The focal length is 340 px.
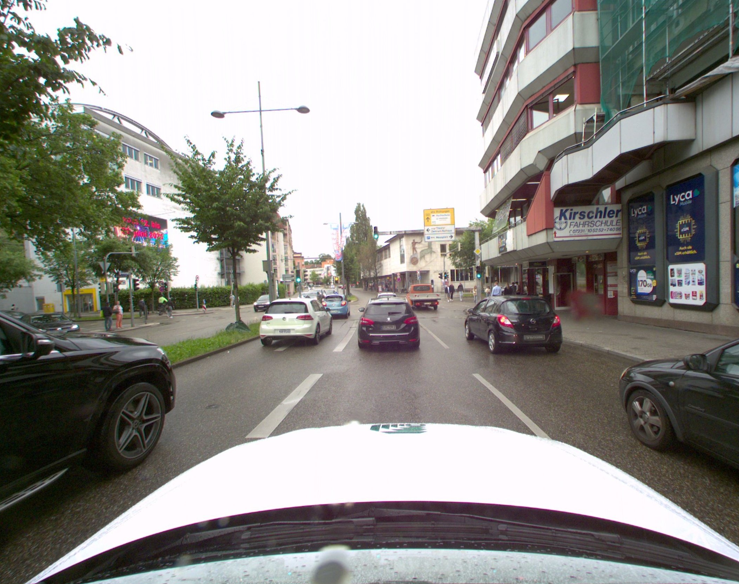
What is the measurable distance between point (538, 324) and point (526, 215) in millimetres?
8407

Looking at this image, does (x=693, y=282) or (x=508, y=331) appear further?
(x=693, y=282)

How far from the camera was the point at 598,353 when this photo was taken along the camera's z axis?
7.79 meters

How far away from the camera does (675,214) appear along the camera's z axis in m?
9.54

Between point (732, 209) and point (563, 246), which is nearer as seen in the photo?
point (732, 209)

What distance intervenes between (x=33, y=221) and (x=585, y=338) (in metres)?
30.8

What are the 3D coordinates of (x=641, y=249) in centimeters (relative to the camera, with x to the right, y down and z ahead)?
(949, -146, 1117)

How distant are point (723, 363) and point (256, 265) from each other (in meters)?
78.4

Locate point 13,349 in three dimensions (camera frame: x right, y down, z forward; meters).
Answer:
(-2.41, 0.39, 2.48)

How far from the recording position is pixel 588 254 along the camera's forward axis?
52.2 ft

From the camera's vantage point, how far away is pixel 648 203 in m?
10.7

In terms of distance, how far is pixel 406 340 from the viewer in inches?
349

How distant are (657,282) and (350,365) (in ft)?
34.2

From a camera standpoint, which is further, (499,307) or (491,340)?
(491,340)

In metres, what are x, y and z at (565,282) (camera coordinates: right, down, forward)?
(11.17, -0.52, 18.55)

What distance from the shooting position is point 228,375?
676 centimetres

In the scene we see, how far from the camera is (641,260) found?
439 inches

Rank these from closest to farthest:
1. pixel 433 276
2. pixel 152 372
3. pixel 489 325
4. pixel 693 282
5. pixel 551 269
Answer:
pixel 152 372 < pixel 489 325 < pixel 693 282 < pixel 551 269 < pixel 433 276

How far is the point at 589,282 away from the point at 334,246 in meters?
33.7

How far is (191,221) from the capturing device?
40.7 ft

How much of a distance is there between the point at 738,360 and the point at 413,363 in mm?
5255

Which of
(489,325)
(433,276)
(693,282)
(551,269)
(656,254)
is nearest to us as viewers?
(489,325)

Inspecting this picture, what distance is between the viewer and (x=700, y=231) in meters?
8.72
